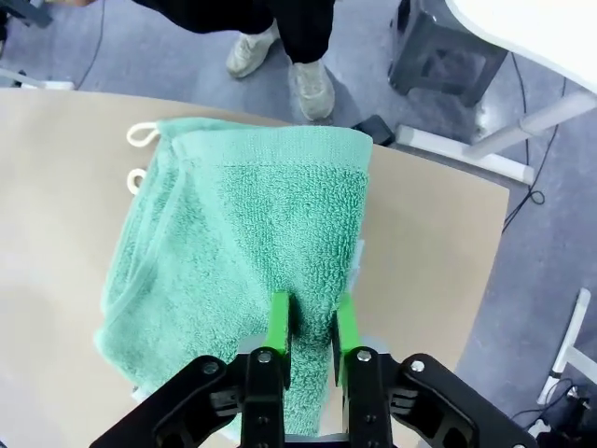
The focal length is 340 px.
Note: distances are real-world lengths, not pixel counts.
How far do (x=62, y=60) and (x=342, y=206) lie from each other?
1.898 m

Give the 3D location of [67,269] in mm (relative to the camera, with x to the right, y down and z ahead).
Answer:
(-231, 36, 280)

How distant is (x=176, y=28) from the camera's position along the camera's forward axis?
1.179 metres

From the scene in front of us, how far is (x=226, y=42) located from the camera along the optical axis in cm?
114.9

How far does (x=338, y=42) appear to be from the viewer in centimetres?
109.7

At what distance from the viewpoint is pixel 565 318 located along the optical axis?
1003 mm

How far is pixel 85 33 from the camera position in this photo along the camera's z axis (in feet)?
4.109

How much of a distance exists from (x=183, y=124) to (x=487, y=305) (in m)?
1.165

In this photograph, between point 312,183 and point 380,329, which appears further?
point 380,329

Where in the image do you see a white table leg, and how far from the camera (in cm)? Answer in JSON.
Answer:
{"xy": [485, 150], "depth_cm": 86.5}

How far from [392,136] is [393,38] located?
0.406m

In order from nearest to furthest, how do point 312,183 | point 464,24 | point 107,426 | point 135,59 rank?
point 312,183
point 464,24
point 107,426
point 135,59

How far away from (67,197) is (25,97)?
165 millimetres

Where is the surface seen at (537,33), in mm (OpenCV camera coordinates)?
(219, -184, 215)

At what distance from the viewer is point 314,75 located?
3.067ft

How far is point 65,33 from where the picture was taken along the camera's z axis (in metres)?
1.273

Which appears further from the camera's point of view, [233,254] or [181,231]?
[181,231]

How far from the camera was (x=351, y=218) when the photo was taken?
14.2cm

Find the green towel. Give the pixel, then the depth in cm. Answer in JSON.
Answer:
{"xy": [253, 215], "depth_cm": 16.0}
